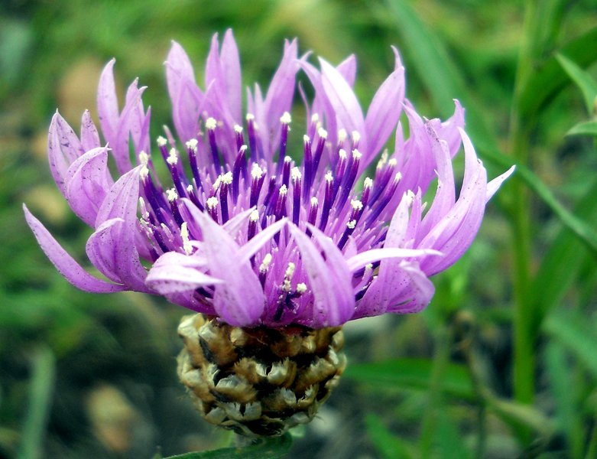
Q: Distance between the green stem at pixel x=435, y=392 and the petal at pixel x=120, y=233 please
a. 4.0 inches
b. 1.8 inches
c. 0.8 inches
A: b. 1.8 inches
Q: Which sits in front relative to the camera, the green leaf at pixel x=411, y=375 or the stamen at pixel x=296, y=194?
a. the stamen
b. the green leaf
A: a. the stamen
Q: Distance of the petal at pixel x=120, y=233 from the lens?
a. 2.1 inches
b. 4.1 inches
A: b. 4.1 inches
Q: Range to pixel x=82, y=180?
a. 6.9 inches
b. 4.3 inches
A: b. 4.3 inches
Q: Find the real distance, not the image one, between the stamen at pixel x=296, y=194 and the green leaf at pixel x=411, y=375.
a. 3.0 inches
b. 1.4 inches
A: b. 1.4 inches
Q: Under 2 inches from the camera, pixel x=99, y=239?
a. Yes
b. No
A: b. No
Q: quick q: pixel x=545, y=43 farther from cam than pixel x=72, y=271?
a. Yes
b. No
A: a. Yes
